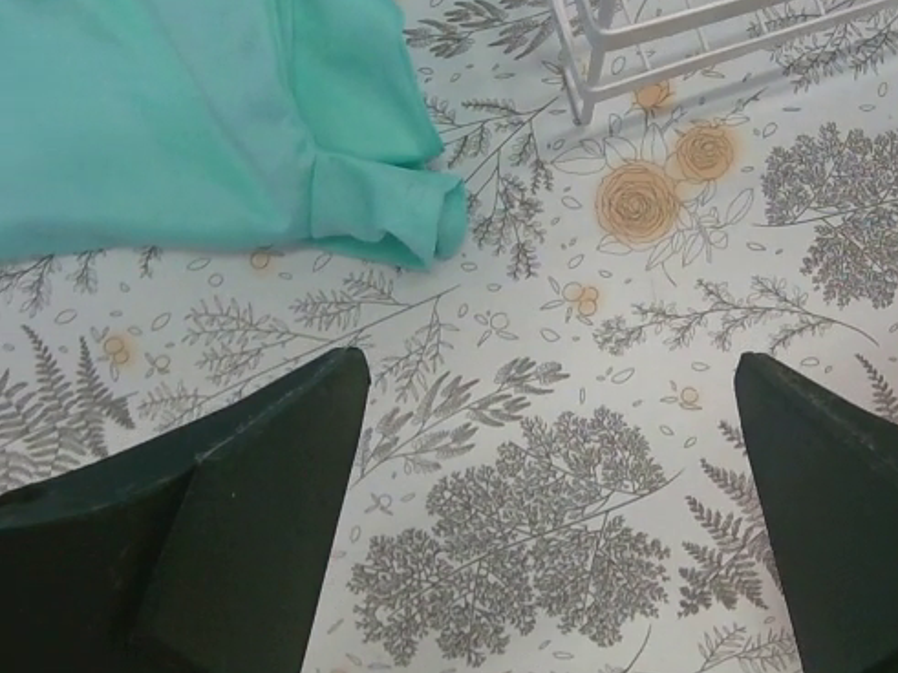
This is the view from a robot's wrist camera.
Right or left: which way to slide the gripper toward the teal cloth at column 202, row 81?
=> left
Tell me the along-axis distance from the gripper's tips to the teal cloth. Answer in inches.
=> approximately 7 inches
